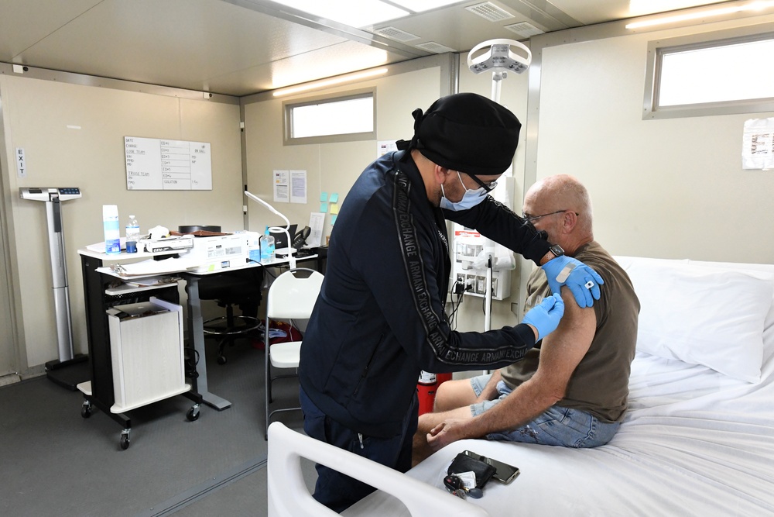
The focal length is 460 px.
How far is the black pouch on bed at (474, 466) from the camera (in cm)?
122.7
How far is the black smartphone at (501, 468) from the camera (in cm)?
124.8
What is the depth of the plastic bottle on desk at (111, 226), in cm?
259.8
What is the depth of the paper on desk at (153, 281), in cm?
271.7
